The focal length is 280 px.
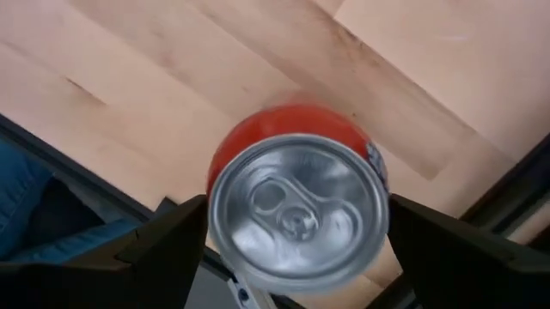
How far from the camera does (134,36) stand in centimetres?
18.7

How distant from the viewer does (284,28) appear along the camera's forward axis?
0.178 metres

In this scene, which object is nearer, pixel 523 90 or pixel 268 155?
pixel 268 155

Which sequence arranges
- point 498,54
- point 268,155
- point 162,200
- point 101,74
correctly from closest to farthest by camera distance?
point 268,155
point 498,54
point 101,74
point 162,200

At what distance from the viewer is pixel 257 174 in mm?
93

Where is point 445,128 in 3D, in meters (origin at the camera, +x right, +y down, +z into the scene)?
(0.118, -0.019, 0.187)

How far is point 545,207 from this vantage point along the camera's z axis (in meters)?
0.185

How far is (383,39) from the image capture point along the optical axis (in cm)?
17.5

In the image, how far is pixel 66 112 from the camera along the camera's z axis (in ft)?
0.674

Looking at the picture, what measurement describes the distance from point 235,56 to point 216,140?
0.197 feet

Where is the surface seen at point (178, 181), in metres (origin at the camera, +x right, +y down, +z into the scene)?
(-0.072, 0.019, 0.214)

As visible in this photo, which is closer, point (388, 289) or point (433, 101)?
point (433, 101)

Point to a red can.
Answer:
(292, 129)

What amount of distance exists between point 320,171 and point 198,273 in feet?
0.609

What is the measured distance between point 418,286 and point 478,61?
158 mm

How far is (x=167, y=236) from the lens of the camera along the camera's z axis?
72 mm

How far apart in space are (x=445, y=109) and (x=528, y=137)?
0.197 ft

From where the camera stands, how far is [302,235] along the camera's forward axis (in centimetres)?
9.5
